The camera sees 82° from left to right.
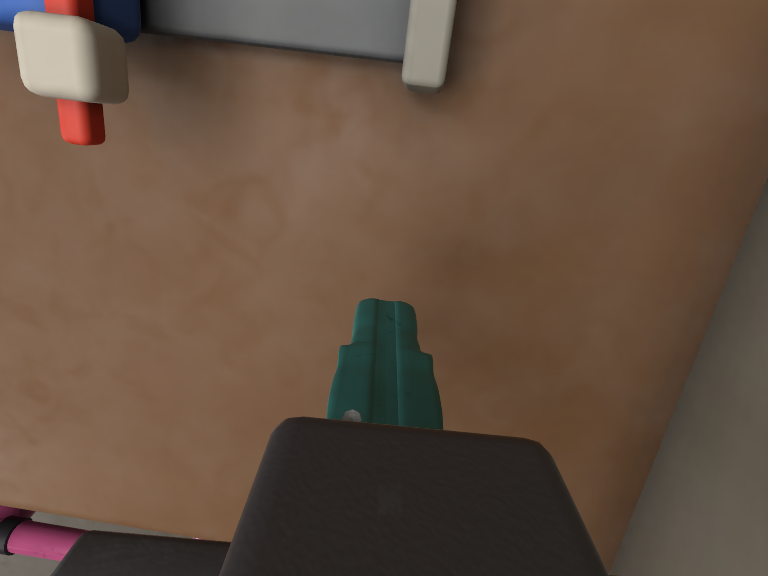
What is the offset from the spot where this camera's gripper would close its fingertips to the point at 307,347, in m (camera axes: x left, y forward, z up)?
(0.041, 0.065, -0.019)

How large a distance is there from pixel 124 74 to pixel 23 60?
0.088 feet

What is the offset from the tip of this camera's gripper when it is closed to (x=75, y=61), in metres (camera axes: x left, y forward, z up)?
(0.093, -0.035, 0.080)

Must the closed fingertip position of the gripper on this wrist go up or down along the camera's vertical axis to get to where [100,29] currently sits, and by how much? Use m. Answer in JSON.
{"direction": "up", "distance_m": 0.092}

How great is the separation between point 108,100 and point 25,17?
0.028 m

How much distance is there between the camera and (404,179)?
0.200 metres

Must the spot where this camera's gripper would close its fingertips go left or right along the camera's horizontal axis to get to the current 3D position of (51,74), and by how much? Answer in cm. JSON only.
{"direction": "left", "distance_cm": 10.1}

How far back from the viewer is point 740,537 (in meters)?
0.176

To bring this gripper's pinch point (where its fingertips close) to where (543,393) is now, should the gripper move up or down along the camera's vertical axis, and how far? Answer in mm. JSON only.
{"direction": "down", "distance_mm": 43}

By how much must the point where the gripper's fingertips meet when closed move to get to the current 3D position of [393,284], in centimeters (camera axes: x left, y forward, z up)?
(-0.5, 4.9, 1.4)

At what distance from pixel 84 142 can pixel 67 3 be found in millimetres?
40

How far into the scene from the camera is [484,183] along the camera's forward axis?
19.8 cm

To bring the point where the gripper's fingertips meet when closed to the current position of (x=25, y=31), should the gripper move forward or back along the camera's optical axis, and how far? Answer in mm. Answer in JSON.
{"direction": "back", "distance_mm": 38}

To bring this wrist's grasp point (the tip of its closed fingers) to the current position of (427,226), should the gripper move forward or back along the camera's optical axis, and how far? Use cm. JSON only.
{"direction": "forward", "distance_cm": 3.8}

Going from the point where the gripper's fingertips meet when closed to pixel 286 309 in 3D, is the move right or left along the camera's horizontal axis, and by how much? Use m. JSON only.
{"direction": "left", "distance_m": 0.050}

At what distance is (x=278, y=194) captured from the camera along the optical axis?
208 millimetres

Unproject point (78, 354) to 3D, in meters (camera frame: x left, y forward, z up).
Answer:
(0.171, 0.247, -0.037)

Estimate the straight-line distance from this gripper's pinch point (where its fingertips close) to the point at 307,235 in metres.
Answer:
0.069

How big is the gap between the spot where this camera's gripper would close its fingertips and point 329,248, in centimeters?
6.2

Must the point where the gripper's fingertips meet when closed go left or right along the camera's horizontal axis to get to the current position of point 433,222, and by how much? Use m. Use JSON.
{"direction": "right", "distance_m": 0.023}
